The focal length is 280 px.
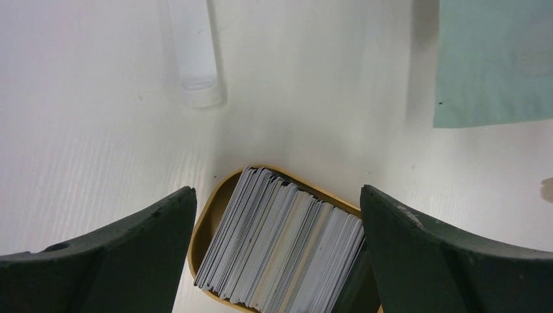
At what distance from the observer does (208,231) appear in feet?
0.677

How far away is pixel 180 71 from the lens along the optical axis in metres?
0.230

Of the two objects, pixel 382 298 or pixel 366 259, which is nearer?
pixel 382 298

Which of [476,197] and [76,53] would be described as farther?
[476,197]

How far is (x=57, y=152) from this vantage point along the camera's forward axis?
222 mm

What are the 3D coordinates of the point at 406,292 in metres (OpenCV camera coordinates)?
(0.042, 0.045, 0.094)

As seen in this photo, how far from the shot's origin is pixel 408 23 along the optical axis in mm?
262

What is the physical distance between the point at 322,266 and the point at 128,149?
17.8 centimetres

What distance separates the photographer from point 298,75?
0.247 meters

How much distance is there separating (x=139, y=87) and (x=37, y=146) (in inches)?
3.59

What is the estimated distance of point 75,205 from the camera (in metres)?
0.223

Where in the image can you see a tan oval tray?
[207,218]

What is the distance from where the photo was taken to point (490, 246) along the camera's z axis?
7.1 cm

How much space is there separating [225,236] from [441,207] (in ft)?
0.660

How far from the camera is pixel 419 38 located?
26.3 cm

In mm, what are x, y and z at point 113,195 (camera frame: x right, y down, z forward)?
(-135, 31, 226)

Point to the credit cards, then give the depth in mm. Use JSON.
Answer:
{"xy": [280, 248], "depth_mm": 191}

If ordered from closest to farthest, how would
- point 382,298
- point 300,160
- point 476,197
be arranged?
point 382,298 < point 300,160 < point 476,197

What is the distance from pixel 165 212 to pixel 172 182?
0.434 feet
